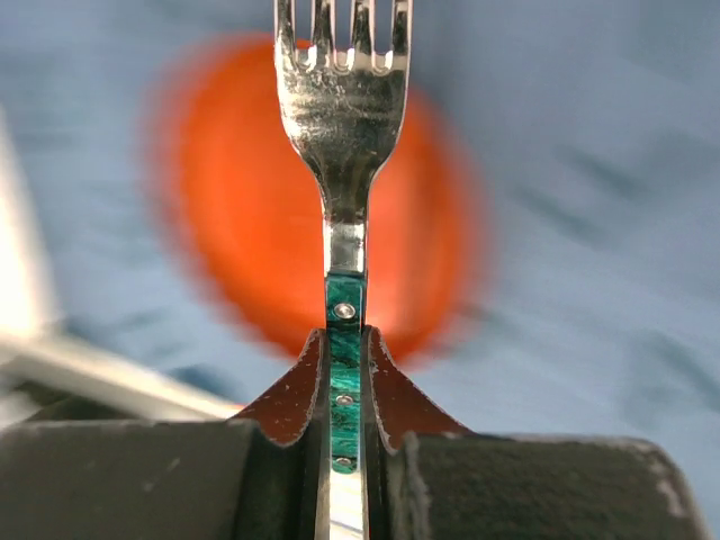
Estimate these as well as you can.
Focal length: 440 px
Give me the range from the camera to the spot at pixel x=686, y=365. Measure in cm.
about 20.4 cm

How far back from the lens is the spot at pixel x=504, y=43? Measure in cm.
about 16.5 cm

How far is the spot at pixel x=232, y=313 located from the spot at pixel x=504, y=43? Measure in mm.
about 231 mm

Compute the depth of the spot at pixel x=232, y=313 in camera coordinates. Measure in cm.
about 30.5 cm

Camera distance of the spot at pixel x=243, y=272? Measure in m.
about 0.279 m

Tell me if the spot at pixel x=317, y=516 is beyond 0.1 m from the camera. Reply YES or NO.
NO

